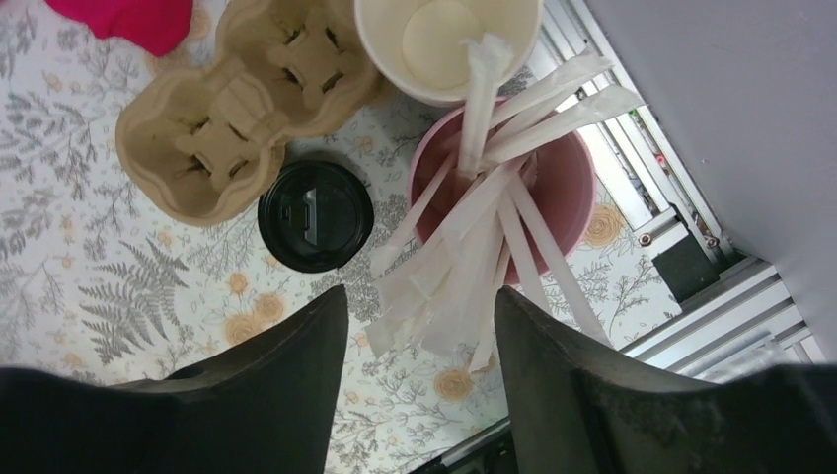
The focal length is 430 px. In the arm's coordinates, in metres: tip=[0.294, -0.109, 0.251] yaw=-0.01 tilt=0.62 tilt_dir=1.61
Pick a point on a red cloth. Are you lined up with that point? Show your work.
Red cloth: pixel (149, 22)
Going straight down, the gripper lands at: (425, 253)
Gap right in the image ≈ -0.226 m
Gap up in the image ≈ 0.144 m
Image right, in the arm's axes = (cos(yaw), sin(yaw)) = (cos(-0.01), sin(-0.01)) = (1.000, -0.010)
Image up, in the arm's axes = (-sin(yaw), cos(yaw)) = (0.010, 1.000)
Move = gap right · image right + gap up · image up = -0.226 · (1.000, -0.010) + 0.144 · (0.010, 1.000) = (-0.225, 0.146) m
New position = tip + move = (0.294, -0.109) + (-0.225, 0.146) = (0.069, 0.037) m
Distance to move = √((-0.225)² + 0.146²) = 0.268 m
Lined up (within 0.02 m)? 0.268 ≥ 0.02, so no
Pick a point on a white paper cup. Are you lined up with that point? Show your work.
White paper cup: pixel (414, 32)
Going straight down, the gripper lands at: (425, 253)
Gap right in the image ≈ -0.011 m
Gap up in the image ≈ 0.124 m
Image right, in the arm's axes = (cos(yaw), sin(yaw)) = (cos(-0.01), sin(-0.01)) = (1.000, -0.010)
Image up, in the arm's axes = (-sin(yaw), cos(yaw)) = (0.010, 1.000)
Move = gap right · image right + gap up · image up = -0.011 · (1.000, -0.010) + 0.124 · (0.010, 1.000) = (-0.010, 0.124) m
New position = tip + move = (0.294, -0.109) + (-0.010, 0.124) = (0.284, 0.015) m
Distance to move = √((-0.010)² + 0.124²) = 0.124 m
Lined up (within 0.02 m)? 0.124 ≥ 0.02, so no
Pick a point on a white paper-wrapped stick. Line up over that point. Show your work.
White paper-wrapped stick: pixel (614, 101)
Going straight down, the gripper lands at: (425, 253)
Gap right in the image ≈ 0.078 m
Gap up in the image ≈ 0.067 m
Image right, in the arm's axes = (cos(yaw), sin(yaw)) = (cos(-0.01), sin(-0.01)) = (1.000, -0.010)
Image up, in the arm's axes = (-sin(yaw), cos(yaw)) = (0.010, 1.000)
Move = gap right · image right + gap up · image up = 0.078 · (1.000, -0.010) + 0.067 · (0.010, 1.000) = (0.079, 0.066) m
New position = tip + move = (0.294, -0.109) + (0.079, 0.066) = (0.373, -0.043) m
Distance to move = √(0.079² + 0.066²) = 0.103 m
Lined up before the move (within 0.02 m)? 0.103 ≥ 0.02, so no
